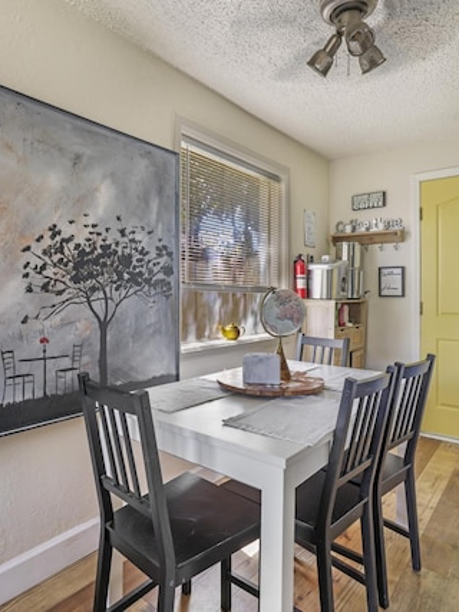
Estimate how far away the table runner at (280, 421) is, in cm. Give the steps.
Endpoints: (222, 424), (339, 408)
Real size ≈ 40.3 cm
Size in the image = sqrt((339 - 222)^2 + (424 - 408)^2) = 118 px
Focal length ≈ 410 px
Depth = focal length * real size / size in the image = 410 * 40.3 / 118 = 140.0 cm
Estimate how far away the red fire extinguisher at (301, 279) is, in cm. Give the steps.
Endpoints: (301, 253), (301, 298)
Real size ≈ 36.1 cm
Size in the image = 298 - 253 = 45 px
Depth = focal length * real size / size in the image = 410 * 36.1 / 45 = 328.9 cm
